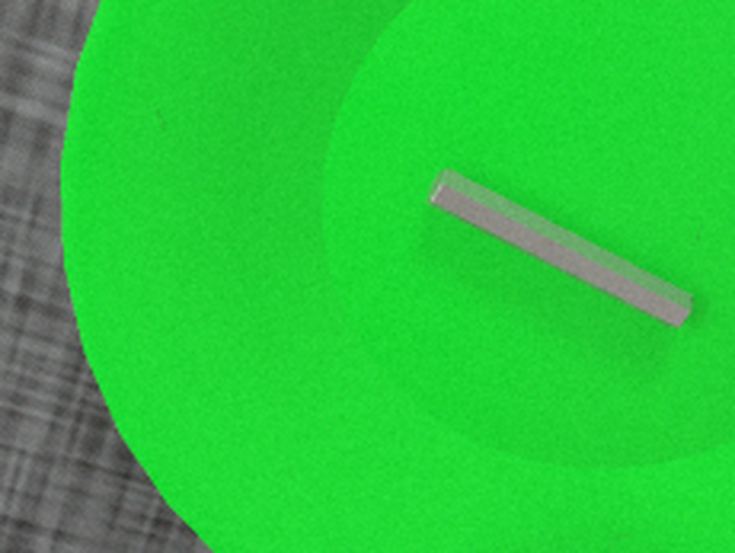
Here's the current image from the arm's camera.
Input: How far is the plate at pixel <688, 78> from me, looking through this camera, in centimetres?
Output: ~23.2 centimetres
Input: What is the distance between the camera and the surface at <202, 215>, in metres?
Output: ~0.235 metres
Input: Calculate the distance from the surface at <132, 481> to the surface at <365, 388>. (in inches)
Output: ~2.2 inches
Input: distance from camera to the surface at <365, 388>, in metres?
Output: ~0.258 metres
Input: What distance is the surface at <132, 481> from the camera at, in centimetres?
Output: ~27.5 centimetres
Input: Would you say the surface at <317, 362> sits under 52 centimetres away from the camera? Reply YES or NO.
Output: YES
